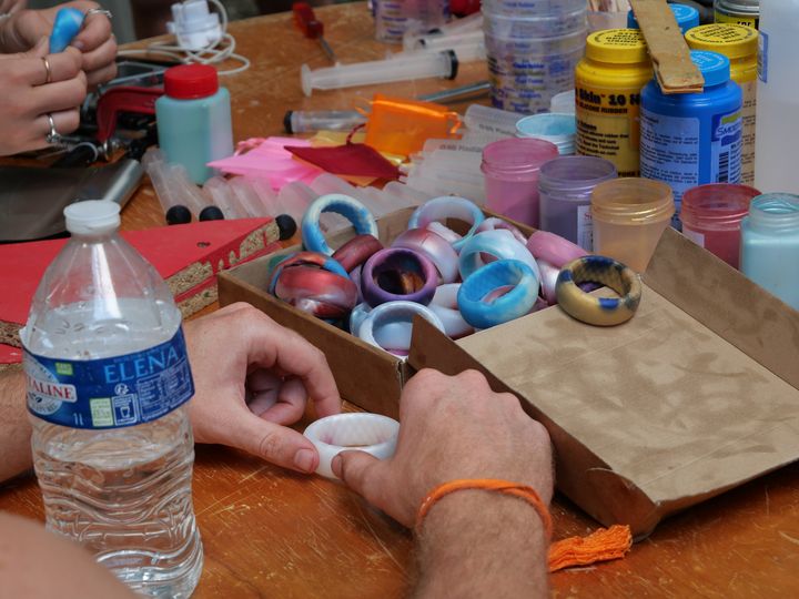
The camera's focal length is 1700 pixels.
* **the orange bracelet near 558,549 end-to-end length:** 0.1m.
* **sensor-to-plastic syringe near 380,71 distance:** 1.7m.
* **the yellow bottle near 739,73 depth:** 1.2m.
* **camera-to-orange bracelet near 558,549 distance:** 1.0m.
